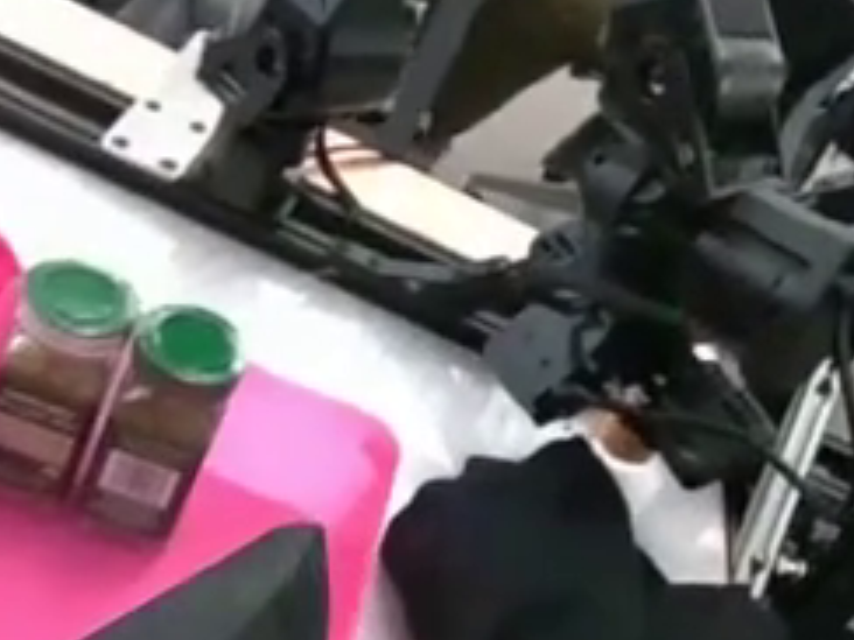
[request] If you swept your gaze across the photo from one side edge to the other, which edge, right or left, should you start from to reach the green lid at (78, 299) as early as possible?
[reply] left
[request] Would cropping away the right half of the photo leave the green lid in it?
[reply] yes
